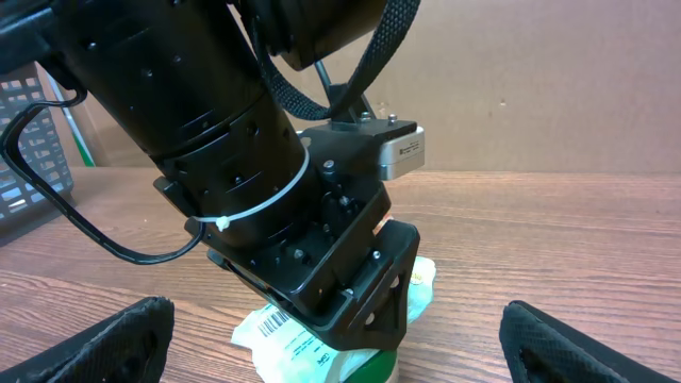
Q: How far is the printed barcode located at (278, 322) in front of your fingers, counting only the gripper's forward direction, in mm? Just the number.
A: 72
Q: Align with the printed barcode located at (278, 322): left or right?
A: left
